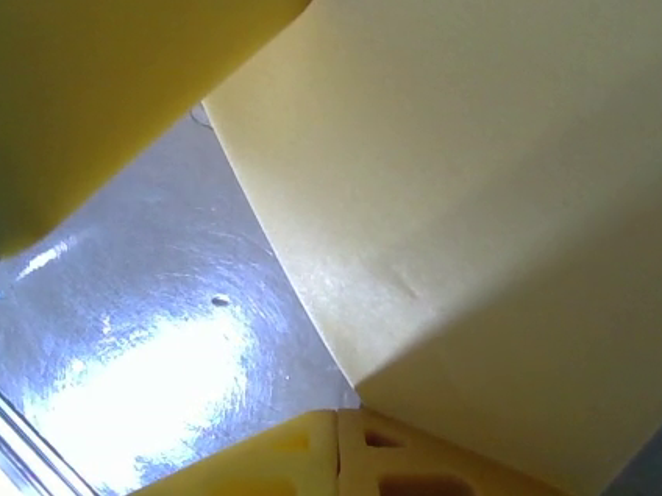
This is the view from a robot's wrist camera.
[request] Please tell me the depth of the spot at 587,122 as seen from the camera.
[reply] Roughly 5.1 cm.
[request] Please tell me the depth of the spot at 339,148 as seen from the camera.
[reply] Roughly 7.0 cm.
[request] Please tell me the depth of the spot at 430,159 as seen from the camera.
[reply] Roughly 6.3 cm.
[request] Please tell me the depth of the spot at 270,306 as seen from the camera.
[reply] Roughly 9.4 cm.
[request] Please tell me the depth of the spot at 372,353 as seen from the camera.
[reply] Roughly 8.3 cm.
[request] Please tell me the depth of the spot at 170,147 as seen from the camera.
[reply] Roughly 9.1 cm.
